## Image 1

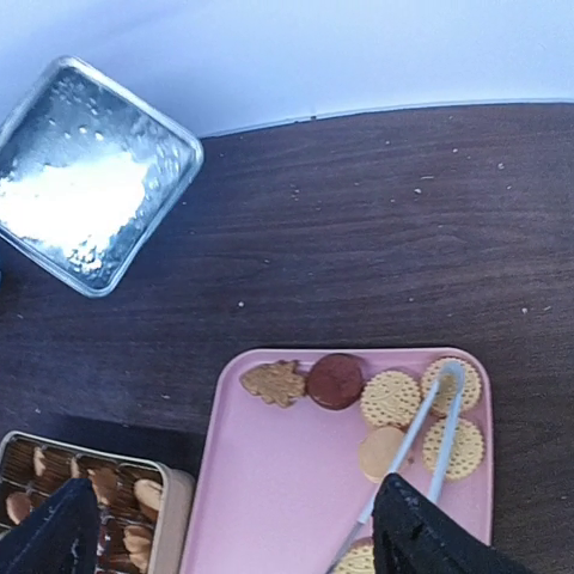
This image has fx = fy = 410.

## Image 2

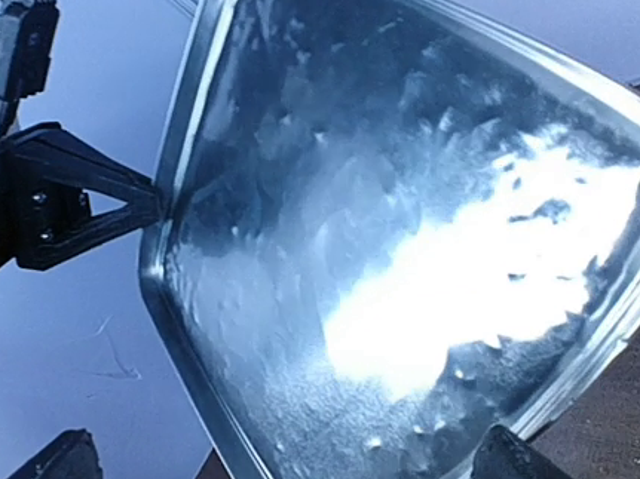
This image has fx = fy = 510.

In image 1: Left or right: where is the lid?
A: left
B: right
A: left

